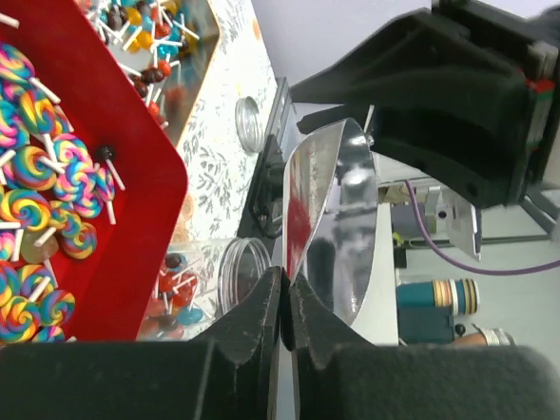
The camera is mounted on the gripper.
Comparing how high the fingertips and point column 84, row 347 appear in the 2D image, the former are higher.
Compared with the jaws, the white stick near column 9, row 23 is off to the left.
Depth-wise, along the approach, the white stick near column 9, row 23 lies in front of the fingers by 12.3 centimeters.
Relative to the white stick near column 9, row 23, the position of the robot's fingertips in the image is lower.
